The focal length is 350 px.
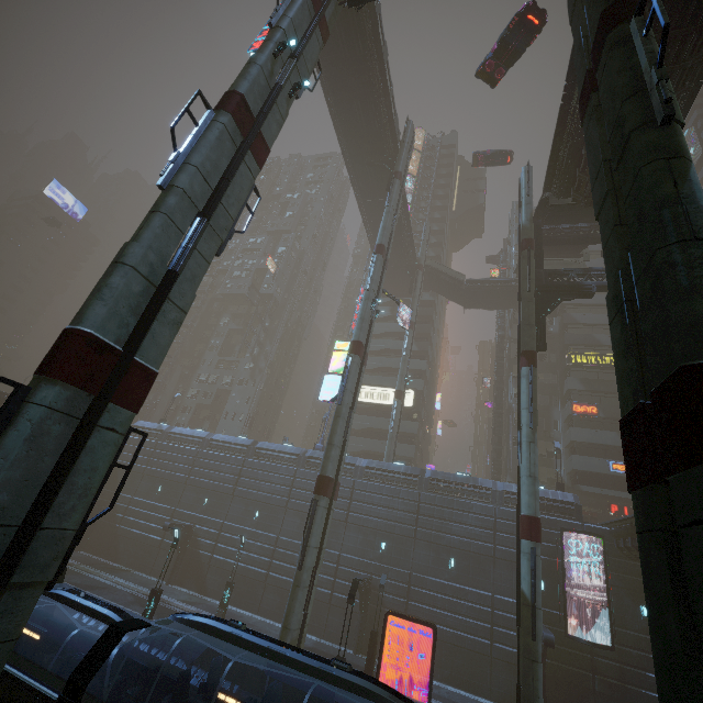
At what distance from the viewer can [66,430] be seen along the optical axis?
6.96 m

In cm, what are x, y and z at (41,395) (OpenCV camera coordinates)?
(-584, 84, 662)

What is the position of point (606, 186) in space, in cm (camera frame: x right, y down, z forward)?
(505, -327, 695)

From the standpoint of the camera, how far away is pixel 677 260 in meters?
4.51

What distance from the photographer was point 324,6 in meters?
15.9

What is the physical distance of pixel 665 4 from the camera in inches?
533

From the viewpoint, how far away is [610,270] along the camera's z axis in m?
6.61

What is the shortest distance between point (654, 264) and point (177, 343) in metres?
70.2

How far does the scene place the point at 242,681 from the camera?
51.3ft

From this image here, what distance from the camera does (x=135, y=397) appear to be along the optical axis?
8297mm

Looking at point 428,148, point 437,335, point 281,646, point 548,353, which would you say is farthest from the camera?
point 428,148

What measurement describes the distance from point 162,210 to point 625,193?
393 inches

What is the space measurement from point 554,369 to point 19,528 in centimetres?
4976

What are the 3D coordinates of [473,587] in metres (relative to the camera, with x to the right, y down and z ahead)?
(9.18, 17.67, 26.36)

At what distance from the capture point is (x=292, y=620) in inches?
674

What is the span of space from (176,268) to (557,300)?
22708 millimetres

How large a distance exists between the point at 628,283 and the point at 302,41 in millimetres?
15881

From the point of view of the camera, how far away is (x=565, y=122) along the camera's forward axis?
765 inches

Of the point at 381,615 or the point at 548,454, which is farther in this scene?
the point at 548,454

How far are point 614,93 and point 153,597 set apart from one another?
28472mm

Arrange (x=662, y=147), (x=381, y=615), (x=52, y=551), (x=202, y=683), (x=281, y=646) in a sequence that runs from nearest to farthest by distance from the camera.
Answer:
(x=662, y=147) → (x=52, y=551) → (x=281, y=646) → (x=202, y=683) → (x=381, y=615)

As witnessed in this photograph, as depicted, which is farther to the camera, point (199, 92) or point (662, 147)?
point (199, 92)
